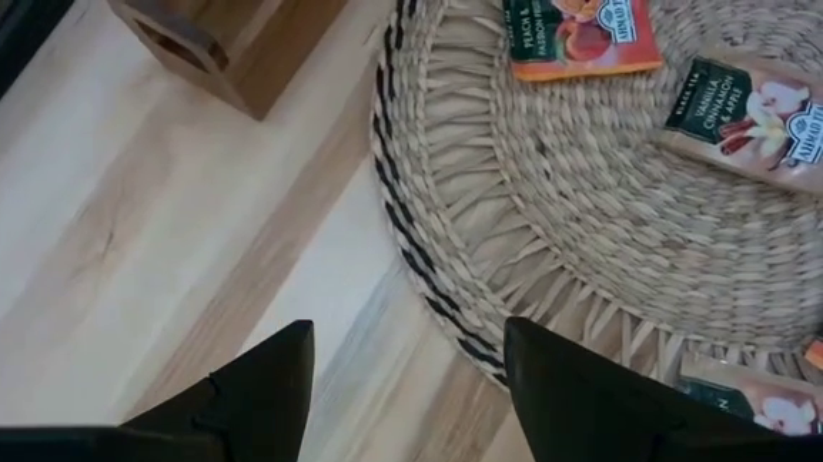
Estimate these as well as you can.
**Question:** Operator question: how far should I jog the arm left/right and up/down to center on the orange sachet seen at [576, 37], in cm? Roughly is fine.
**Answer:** right: 10 cm, up: 8 cm

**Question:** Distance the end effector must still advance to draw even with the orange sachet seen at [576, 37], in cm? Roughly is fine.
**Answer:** 17 cm

